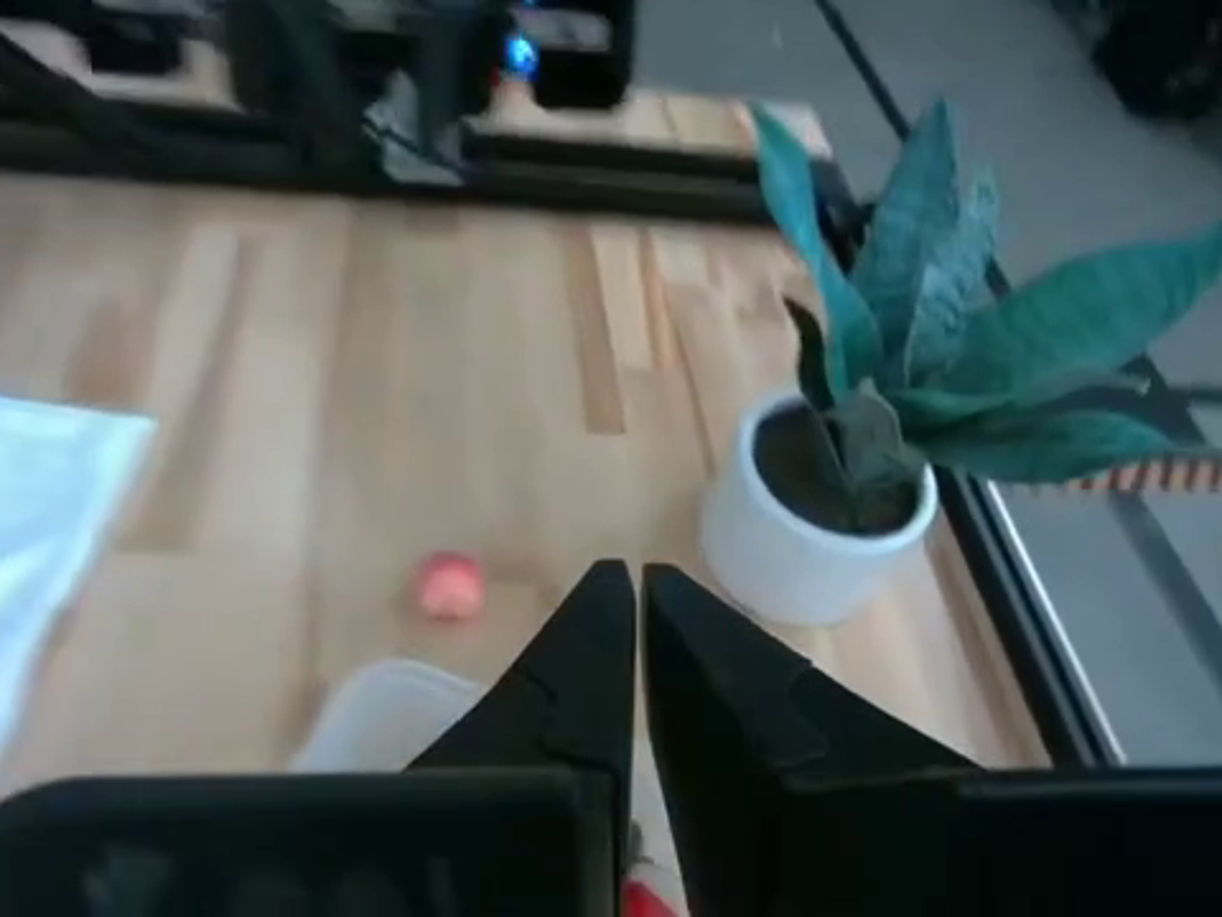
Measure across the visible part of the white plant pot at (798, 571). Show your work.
True size ≈ 8.8 cm
Opposite edges: (721, 473), (888, 566)
Apparent size = √((888 - 721)² + (566 - 473)²) = 191 px
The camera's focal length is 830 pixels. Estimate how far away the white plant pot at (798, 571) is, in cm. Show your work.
Depth = focal length × true size / apparent size = 830 × 8.8 / 191 = 38.2 cm
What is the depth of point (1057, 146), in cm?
288.6
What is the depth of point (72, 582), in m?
0.371
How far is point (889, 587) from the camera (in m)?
0.446
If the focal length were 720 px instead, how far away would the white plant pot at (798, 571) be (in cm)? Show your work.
Depth = focal length × true size / apparent size = 720 × 8.8 / 191 = 33.2 cm
